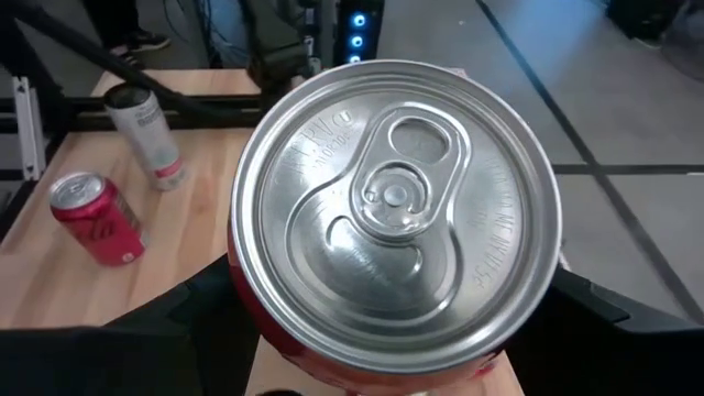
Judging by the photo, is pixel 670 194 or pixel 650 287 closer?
pixel 650 287

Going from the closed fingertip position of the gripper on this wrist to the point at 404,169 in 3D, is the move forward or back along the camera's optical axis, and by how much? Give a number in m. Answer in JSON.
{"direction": "back", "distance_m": 0.043}

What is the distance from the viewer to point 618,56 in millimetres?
2686

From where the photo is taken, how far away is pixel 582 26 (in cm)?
301.0

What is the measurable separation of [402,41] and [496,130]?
2.92 meters

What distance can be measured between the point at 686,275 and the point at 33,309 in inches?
82.50

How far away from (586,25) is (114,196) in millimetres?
3786

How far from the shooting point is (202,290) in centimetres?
7.1

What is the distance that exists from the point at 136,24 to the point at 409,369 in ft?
10.22

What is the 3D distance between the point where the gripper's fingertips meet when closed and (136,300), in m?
0.44

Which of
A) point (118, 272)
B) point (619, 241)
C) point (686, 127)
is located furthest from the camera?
point (686, 127)

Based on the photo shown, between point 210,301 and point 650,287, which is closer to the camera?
point 210,301

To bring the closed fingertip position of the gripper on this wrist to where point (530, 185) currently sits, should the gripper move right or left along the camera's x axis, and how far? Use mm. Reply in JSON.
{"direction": "right", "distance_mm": 24}

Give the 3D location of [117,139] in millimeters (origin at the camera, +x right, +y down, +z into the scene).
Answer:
(-407, -98, 622)

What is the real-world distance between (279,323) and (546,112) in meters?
2.54

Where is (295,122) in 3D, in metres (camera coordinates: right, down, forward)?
(-0.010, -0.014, 0.068)

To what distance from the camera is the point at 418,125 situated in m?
0.07

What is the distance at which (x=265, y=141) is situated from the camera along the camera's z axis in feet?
0.22

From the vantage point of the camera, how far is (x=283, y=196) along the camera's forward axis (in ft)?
0.21

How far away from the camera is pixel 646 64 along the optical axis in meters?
2.63

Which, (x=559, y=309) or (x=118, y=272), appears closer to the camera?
(x=559, y=309)

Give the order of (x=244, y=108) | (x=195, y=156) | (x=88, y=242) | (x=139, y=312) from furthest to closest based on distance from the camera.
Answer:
(x=244, y=108), (x=195, y=156), (x=88, y=242), (x=139, y=312)

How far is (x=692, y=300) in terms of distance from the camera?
1.41 m

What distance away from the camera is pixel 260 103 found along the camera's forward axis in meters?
0.64

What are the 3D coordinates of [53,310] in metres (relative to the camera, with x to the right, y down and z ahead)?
(-0.355, 0.139, 0.424)

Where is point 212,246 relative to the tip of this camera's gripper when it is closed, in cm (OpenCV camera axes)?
(-19.8, 5.3, 38.4)

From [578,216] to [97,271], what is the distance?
185.8 cm
